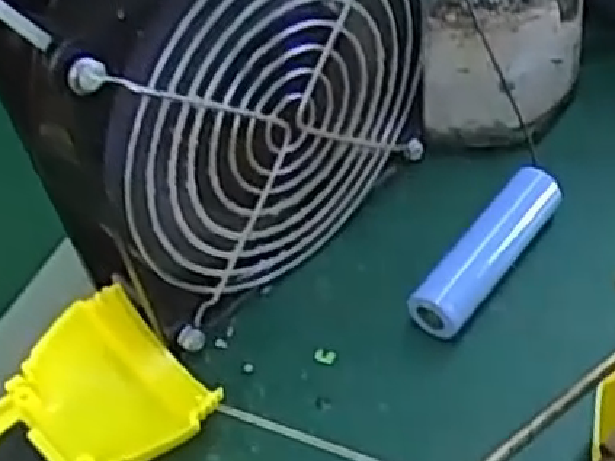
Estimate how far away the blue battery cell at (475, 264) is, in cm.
31.6
